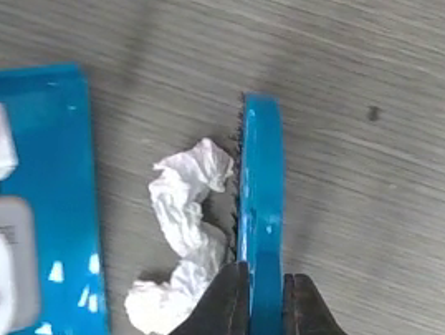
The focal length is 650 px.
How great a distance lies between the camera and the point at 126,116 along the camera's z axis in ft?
0.92

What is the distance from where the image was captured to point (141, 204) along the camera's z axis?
282 mm

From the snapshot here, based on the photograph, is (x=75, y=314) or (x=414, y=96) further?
(x=75, y=314)

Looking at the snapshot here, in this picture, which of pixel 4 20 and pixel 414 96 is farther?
pixel 4 20

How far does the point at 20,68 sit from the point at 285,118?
0.11 m

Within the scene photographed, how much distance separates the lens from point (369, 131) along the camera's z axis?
26.7 cm

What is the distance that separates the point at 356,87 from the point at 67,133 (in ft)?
0.41

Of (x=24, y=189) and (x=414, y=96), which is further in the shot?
(x=24, y=189)

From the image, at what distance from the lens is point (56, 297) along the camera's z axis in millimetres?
288

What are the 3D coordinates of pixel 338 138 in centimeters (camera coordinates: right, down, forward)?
(4.9, -1.2, 26.9)

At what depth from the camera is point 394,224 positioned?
26.7 cm

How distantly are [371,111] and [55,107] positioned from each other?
0.13 meters

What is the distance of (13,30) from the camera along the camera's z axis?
0.937 feet

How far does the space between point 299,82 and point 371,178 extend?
0.05m

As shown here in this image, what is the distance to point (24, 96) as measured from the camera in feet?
0.94

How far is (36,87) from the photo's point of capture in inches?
11.17

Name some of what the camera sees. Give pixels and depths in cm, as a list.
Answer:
- small blue brush (262, 183): 14.0 cm
- dustpan (62, 208): 28.5 cm

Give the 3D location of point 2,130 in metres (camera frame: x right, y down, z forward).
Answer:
(-0.058, -0.010, 0.178)
